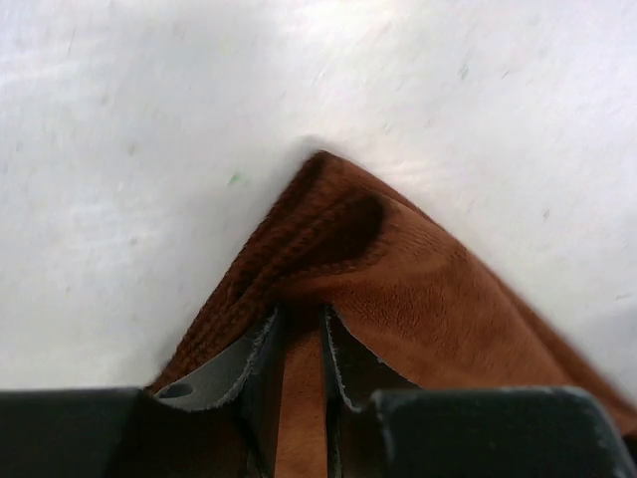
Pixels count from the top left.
Weighing point (11, 188) against point (510, 137) for camera distance, the nearer is point (11, 188).
The distance between the camera and point (242, 249) comes out to 140 mm.
Between point (343, 108) and point (588, 244), the one more in the foreground is point (343, 108).
In camera coordinates, point (143, 253) has a depth of 133 mm.
The depth of point (142, 274) is 136 mm.
